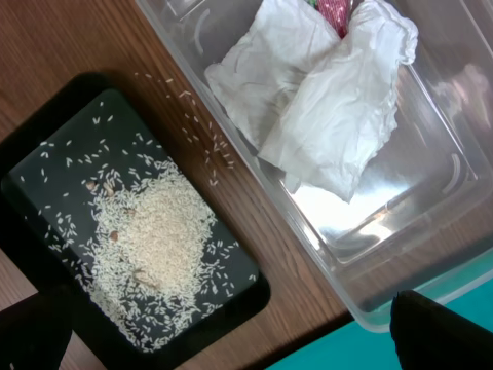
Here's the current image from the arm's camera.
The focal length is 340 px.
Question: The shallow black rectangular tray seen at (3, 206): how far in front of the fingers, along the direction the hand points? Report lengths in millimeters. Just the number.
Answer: 227

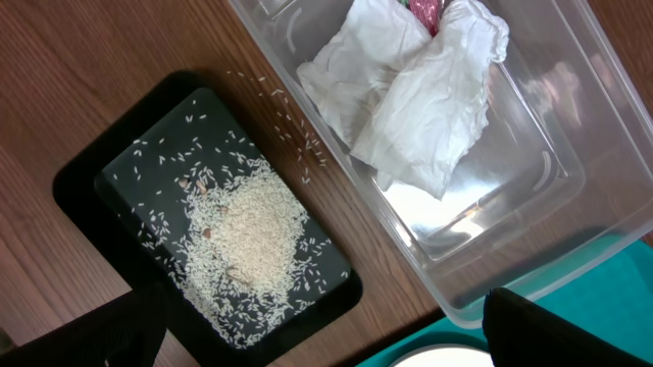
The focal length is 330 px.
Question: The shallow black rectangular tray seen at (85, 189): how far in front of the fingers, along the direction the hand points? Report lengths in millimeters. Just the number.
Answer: 227

